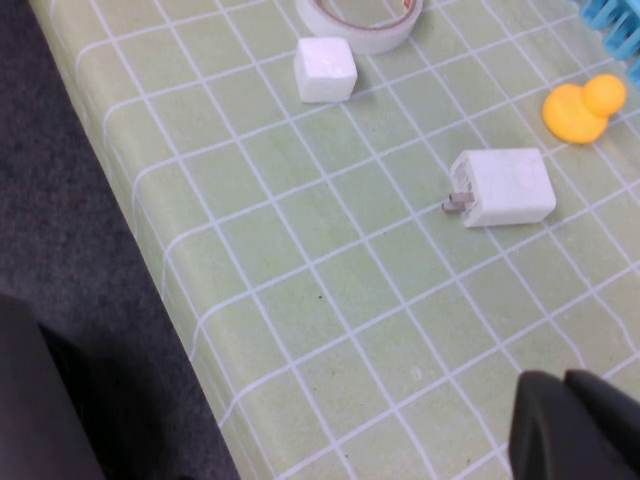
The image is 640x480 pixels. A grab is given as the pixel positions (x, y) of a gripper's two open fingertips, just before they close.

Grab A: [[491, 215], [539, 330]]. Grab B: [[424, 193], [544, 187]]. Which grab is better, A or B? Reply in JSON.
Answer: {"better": "B", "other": "finger_hits_object"}

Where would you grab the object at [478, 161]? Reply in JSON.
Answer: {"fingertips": [[477, 143], [509, 249]]}

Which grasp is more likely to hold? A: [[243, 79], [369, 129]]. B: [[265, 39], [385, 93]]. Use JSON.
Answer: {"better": "B", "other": "slips"}

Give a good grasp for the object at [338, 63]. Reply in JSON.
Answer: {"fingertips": [[279, 79], [362, 74]]}

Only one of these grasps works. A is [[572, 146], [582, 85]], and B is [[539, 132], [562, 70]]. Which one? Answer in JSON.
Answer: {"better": "A", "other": "slips"}

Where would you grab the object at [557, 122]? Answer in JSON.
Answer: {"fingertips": [[572, 148], [581, 83]]}

